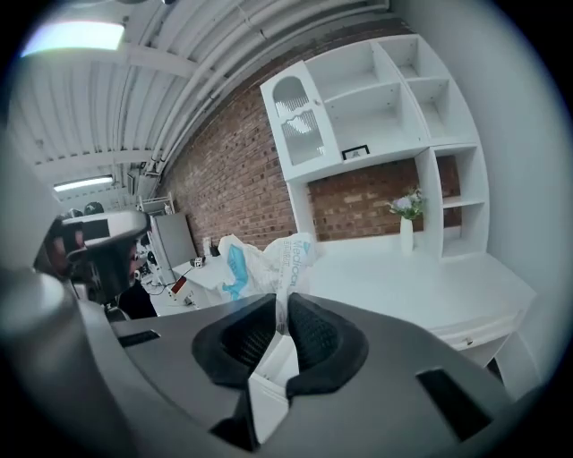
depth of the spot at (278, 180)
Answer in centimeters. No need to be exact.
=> 105 cm
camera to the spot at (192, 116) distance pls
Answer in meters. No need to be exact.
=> 1.17 m
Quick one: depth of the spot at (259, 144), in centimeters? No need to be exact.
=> 106 cm
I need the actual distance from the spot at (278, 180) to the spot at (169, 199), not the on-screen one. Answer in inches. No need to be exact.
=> 95 in
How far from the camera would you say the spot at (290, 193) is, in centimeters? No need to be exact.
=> 70 cm
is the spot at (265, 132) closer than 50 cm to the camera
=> No
